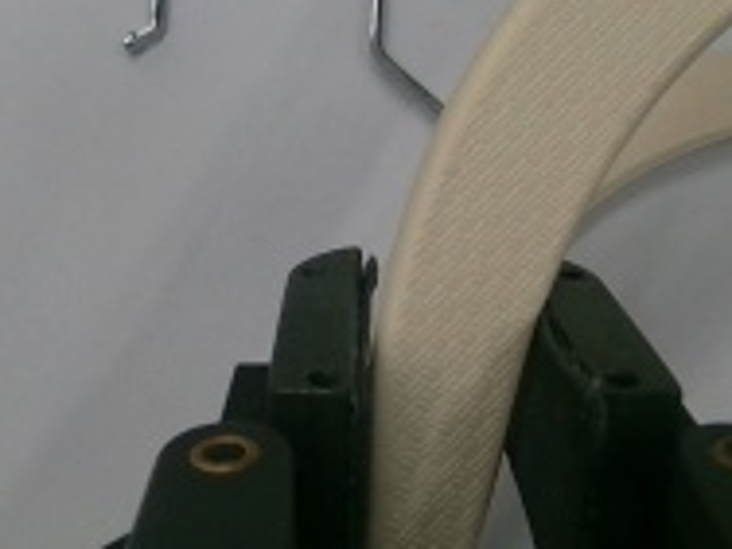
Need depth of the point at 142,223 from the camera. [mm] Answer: ~158 millimetres.
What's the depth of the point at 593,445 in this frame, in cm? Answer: ~7 centimetres.
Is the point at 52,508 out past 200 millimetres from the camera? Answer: Nope.
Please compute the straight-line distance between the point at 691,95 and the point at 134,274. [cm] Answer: ~11 centimetres.
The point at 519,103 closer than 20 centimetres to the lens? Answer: Yep.
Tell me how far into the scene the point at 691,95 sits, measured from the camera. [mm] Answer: ~152 millimetres.
